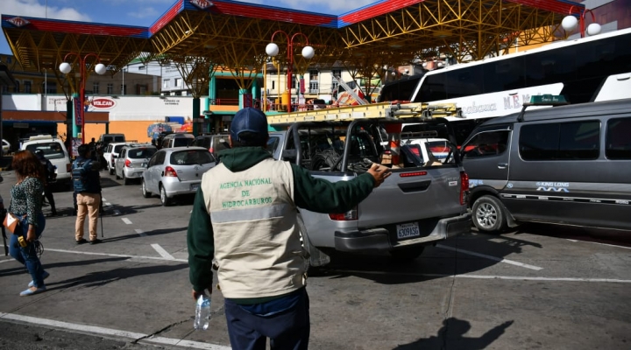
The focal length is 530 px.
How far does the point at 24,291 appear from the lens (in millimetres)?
6410

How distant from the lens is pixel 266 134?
290 centimetres

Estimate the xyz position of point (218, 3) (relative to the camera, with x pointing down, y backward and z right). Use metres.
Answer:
(-8.60, -26.83, -4.86)

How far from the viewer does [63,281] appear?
7066mm

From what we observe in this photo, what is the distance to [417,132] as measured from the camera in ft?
24.7

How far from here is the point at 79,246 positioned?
9.48 metres

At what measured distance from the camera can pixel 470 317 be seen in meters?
5.27

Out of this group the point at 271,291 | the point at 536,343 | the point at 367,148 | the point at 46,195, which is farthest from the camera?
the point at 46,195

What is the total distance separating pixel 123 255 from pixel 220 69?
54.0 meters

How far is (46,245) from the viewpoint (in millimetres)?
9547

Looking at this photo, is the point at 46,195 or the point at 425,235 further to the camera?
the point at 46,195

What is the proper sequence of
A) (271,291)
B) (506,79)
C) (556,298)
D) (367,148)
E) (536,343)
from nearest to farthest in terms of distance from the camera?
(271,291) → (536,343) → (556,298) → (367,148) → (506,79)

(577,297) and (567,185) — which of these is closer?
(577,297)

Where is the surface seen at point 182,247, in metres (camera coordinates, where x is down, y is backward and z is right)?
(1.24, -9.14, -2.27)

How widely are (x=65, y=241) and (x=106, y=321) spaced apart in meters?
5.12

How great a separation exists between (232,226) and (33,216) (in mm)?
4654

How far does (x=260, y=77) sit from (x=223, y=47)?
34277mm

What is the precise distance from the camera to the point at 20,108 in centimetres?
5606

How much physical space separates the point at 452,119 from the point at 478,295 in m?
15.9

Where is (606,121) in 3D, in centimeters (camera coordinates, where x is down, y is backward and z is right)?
(-82, -818, 444)

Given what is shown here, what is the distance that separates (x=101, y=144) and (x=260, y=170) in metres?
35.3

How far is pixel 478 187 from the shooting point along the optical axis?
32.6ft

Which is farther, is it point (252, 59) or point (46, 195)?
point (252, 59)
